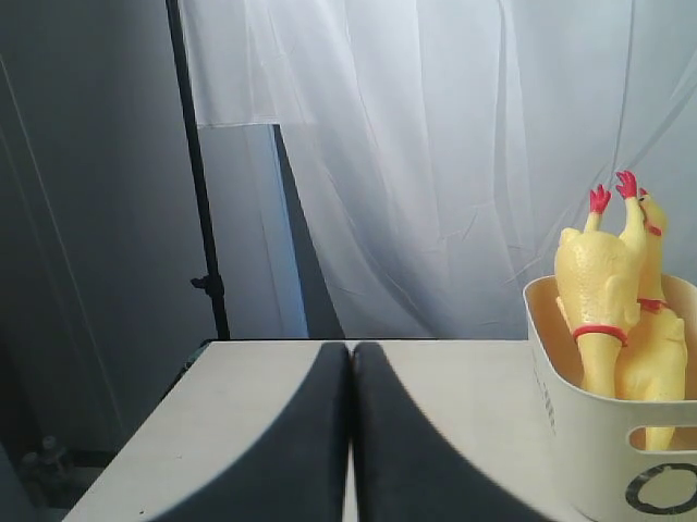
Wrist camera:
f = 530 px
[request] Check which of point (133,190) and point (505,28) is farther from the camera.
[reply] point (133,190)
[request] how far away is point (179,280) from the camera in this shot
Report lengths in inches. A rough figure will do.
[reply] 49 inches
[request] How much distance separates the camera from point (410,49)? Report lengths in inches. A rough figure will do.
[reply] 32 inches
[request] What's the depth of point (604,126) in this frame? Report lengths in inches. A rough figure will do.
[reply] 31 inches
